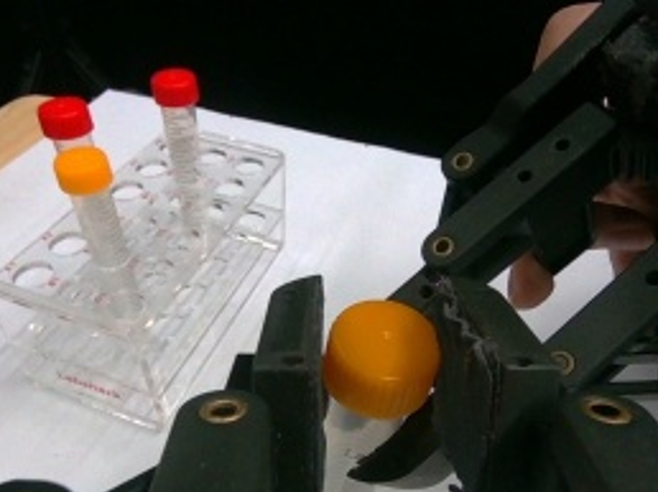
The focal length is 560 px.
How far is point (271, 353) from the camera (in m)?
0.080
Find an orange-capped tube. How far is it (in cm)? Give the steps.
Pixel: (383, 358)
Edges: (382, 302), (382, 416)
Span in pixels = 416 - 302 = 114 px
Physical span ≈ 1.9 cm
Depth = focal length × physical span / span in pixels = 560 × 1.9 / 114 = 9.3 cm
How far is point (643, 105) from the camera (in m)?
0.116
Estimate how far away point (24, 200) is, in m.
0.396
